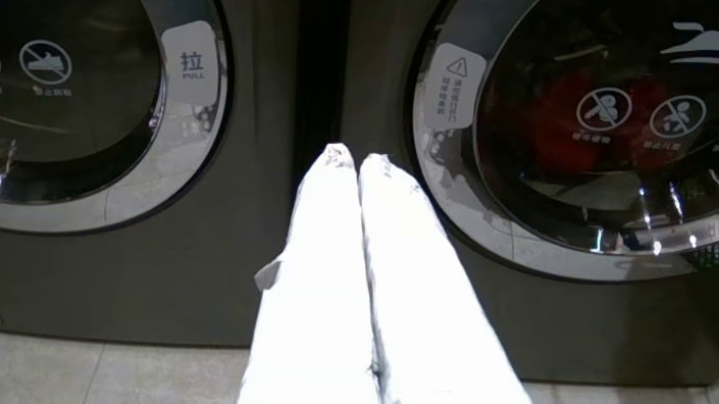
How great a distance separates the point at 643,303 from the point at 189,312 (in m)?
0.67

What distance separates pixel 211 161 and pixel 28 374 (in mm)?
570

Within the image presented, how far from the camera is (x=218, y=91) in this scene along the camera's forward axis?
728mm

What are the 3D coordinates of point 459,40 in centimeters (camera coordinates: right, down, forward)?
(9.4, -15.8, 66.9)

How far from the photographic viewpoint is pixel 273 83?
0.74m

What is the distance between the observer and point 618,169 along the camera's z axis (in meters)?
0.81

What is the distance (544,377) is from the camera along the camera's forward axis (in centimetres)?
113.1

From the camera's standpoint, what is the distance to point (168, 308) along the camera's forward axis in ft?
3.38

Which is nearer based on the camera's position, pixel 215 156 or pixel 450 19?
pixel 450 19

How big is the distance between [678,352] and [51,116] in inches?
38.31

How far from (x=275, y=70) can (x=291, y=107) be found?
0.195 feet

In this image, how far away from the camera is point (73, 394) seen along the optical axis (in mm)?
1051

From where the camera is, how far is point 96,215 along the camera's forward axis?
85.3 cm

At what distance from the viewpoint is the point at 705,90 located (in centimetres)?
72.1

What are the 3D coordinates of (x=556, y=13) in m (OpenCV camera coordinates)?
(0.181, -0.177, 0.652)

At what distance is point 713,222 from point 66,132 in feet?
2.60

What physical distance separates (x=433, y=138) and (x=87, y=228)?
0.47 metres

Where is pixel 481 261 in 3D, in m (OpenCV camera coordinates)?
(0.158, 0.080, 0.910)

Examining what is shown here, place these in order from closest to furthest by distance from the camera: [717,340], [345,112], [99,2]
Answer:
1. [99,2]
2. [345,112]
3. [717,340]

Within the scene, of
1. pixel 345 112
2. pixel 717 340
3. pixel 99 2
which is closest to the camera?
pixel 99 2

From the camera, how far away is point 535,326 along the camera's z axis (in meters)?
1.02

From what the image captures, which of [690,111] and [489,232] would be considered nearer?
[690,111]

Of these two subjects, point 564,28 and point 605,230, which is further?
point 605,230
